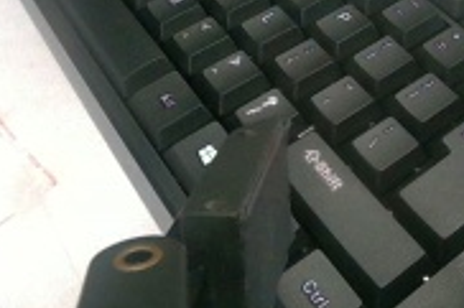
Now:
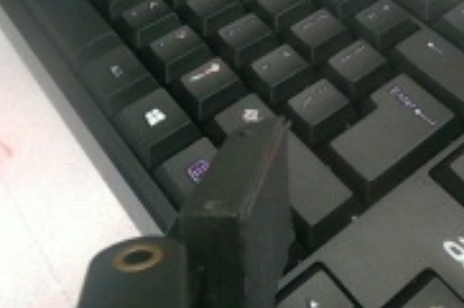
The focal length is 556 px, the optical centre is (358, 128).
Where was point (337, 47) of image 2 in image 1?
[404, 81]
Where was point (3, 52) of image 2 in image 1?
[48, 69]
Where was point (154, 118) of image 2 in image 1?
[207, 156]
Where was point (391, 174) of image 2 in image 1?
out of view
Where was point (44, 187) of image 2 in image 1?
[90, 221]
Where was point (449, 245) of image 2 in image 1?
out of view
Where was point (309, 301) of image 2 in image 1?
out of view
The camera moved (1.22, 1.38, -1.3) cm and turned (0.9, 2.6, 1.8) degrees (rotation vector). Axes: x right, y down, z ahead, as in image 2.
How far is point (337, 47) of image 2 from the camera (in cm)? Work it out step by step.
In image 1: (404, 81)
Lens distortion: small
Without the rotation = (404, 81) rotated by (-0.9, -2.6, -1.8) degrees = (377, 89)
Parallax in y = 89 - 47 = 42 px
Pixels from centre = 89 - 128 = -39 px
Depth = (focal length * move down - pixels from centre * move ahead) / parallax = (556 * 1.38 - (-39) * (-1.3)) / 42 = (767.28 - 50.7) / 42 = 716.58 / 42 = 17.1 cm
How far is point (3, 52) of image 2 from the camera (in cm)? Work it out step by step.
In image 1: (48, 69)
Lens distortion: small
Without the rotation = (48, 69) rotated by (-0.9, -2.6, -1.8) degrees = (13, 87)
Parallax in y = 87 - 52 = 35 px
Pixels from centre = 87 - 128 = -41 px
Depth = (focal length * move down - pixels from centre * move ahead) / parallax = (556 * 1.38 - (-41) * (-1.3)) / 35 = (767.28 - 53.3) / 35 = 713.98 / 35 = 20.4 cm
